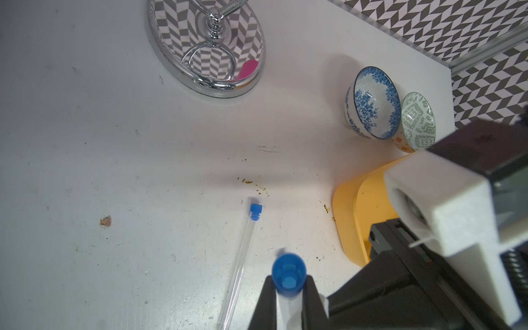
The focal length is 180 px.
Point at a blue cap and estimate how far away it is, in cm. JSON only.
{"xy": [288, 269], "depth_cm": 8.8}
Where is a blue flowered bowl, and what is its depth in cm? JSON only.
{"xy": [374, 119], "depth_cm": 37.9}
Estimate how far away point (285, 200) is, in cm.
29.8
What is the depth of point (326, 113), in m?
0.353
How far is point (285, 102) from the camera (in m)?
0.314
